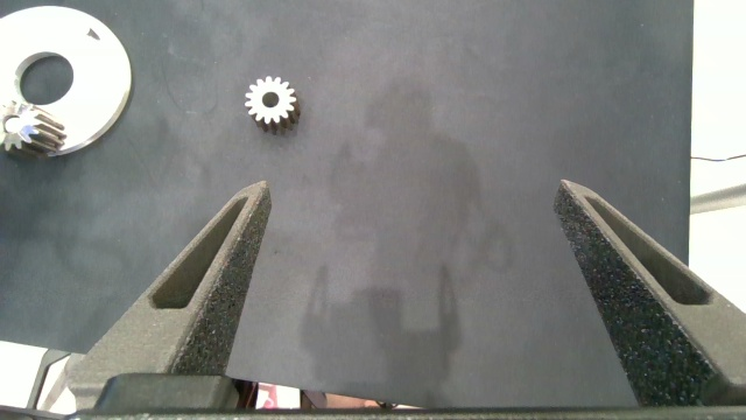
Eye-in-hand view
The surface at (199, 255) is 23.3cm above the table.
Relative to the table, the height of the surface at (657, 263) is 24.1cm.
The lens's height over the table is 32.9cm.
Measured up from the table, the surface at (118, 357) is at 25.7cm.
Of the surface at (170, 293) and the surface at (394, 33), the surface at (394, 33) is lower.
